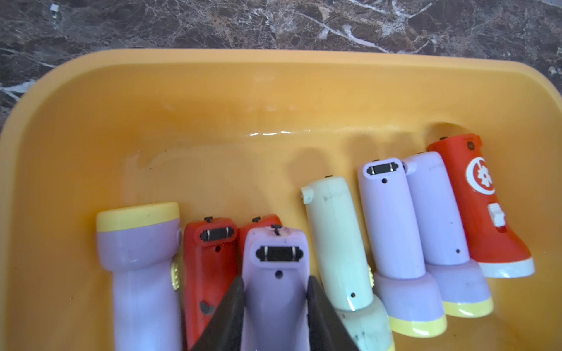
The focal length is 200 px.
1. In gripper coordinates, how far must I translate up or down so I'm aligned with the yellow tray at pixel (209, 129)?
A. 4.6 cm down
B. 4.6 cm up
B
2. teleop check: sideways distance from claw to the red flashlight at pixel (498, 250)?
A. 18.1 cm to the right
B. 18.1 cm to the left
A
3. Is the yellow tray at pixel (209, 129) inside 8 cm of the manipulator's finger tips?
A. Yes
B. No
B
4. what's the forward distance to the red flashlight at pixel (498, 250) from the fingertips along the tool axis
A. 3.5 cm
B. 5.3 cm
B
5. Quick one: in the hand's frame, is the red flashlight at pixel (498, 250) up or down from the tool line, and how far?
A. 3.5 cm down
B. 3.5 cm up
A
